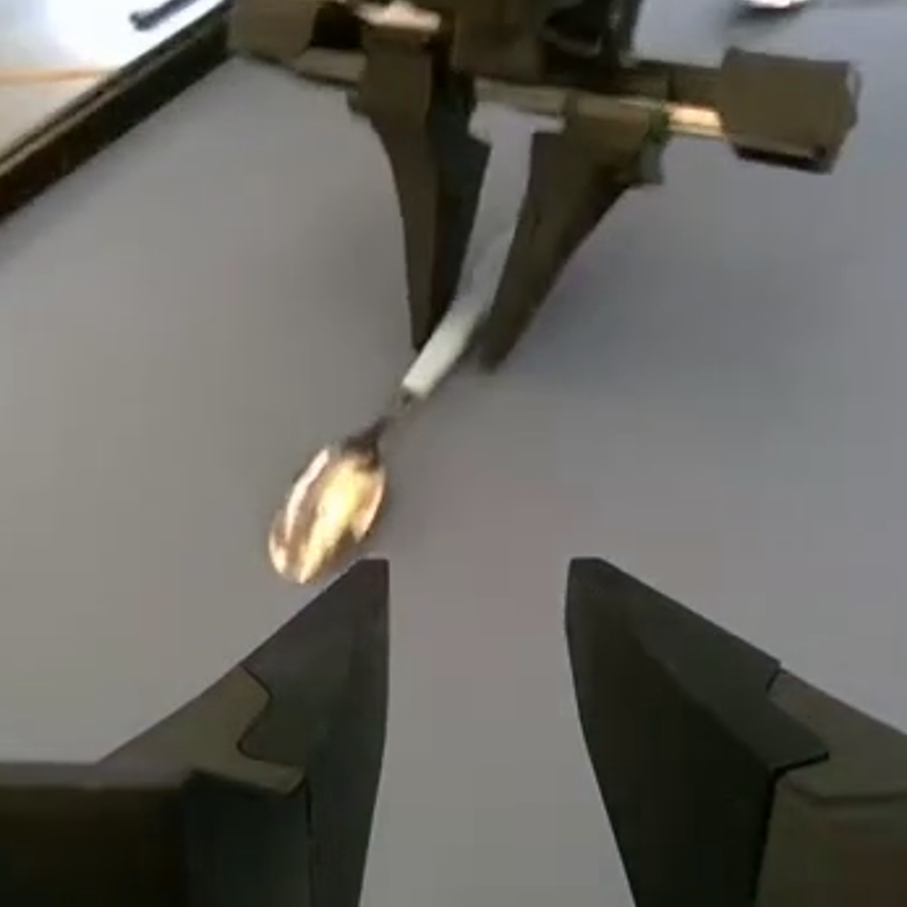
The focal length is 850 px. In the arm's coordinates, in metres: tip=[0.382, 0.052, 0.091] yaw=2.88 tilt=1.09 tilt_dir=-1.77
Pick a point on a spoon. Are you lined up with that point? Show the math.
Spoon: pixel (333, 503)
Spot straight below the gripper: (498, 834)
Gap right in the picture ≈ -0.039 m
Gap up in the picture ≈ 0.086 m
Picture right, in the arm's axes = (cos(yaw), sin(yaw)) = (cos(2.88), sin(2.88)) = (-0.966, 0.259)
Picture up, in the arm's axes = (-sin(yaw), cos(yaw)) = (-0.259, -0.966)
Move = gap right × picture right + gap up × picture up = -0.039 × (-0.966, 0.259) + 0.086 × (-0.259, -0.966) = (0.015, -0.093) m
Goal = tip + move = (0.382, 0.052) + (0.015, -0.093) = (0.397, -0.041) m
Distance to move = √(0.015² + (-0.093)²) = 0.094 m
Lined up (within 0.02 m)? 0.094 ≥ 0.02, so no
